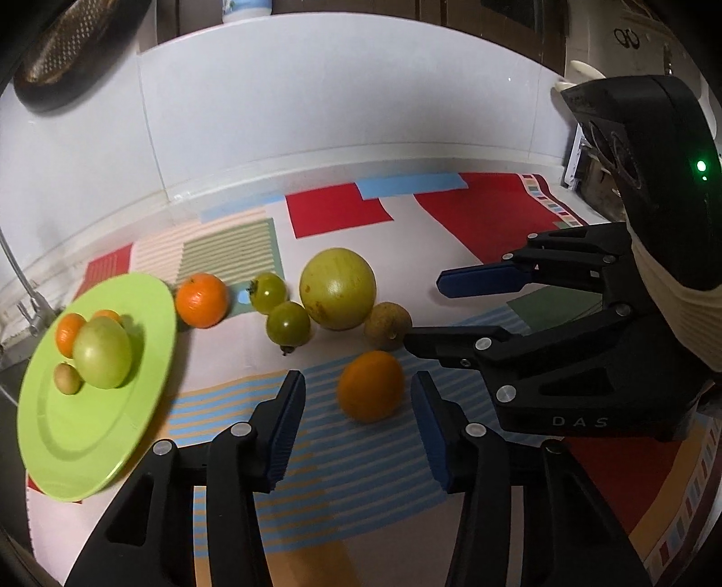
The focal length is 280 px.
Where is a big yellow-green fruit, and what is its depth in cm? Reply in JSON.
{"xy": [337, 288], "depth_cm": 15.6}
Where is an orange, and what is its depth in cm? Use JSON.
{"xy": [369, 392], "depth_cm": 12.6}
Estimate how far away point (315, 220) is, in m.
0.281
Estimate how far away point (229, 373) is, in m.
0.158
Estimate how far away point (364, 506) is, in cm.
10.6
